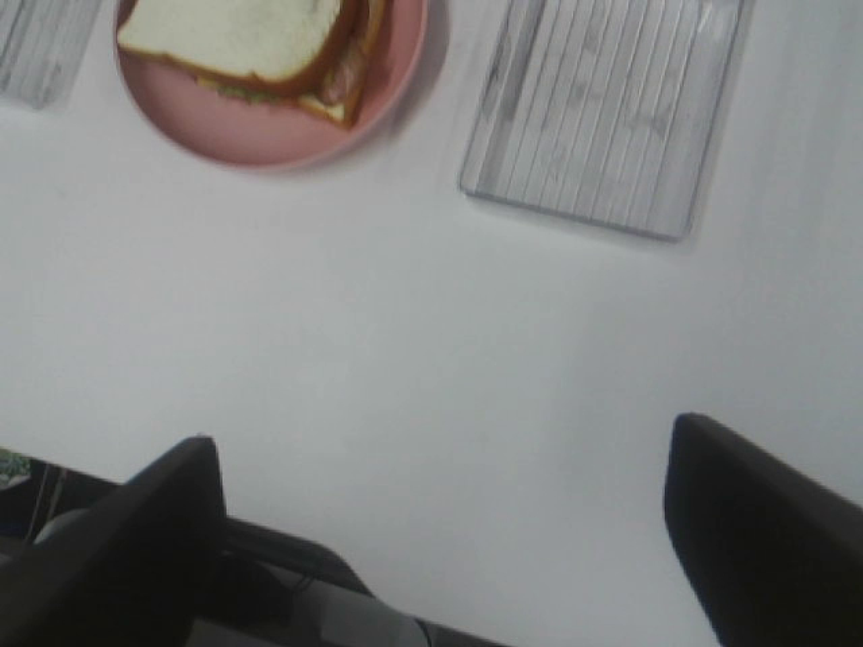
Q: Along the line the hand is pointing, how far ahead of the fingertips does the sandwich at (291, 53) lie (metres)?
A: 0.325 metres
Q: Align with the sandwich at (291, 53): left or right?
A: left
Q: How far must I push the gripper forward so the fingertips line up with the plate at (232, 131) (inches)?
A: 14.2 inches
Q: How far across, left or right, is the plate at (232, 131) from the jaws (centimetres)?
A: 12.5 centimetres to the left
